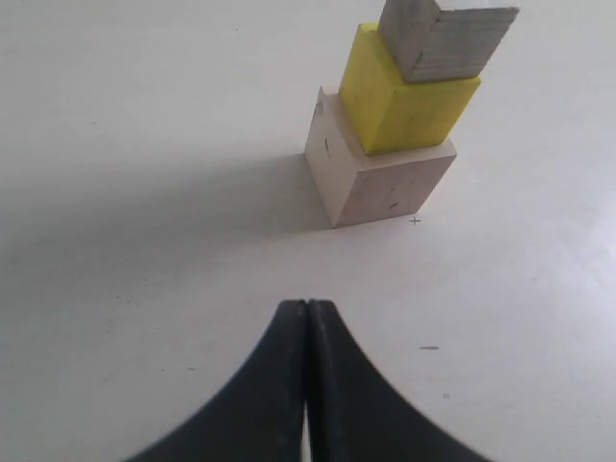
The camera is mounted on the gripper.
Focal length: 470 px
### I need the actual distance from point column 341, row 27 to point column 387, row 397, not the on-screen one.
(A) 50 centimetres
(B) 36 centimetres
A

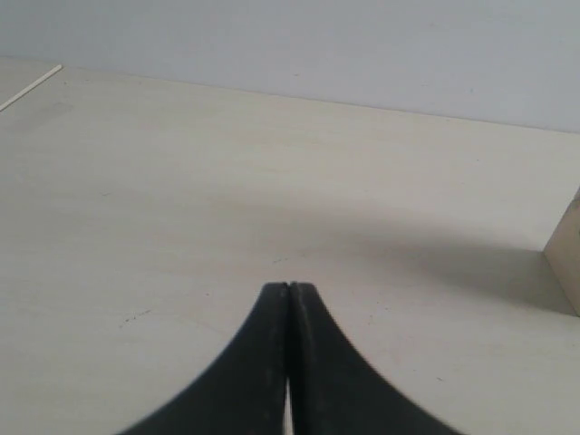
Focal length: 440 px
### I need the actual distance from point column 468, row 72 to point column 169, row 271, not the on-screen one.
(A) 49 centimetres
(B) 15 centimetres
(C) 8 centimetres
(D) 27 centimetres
A

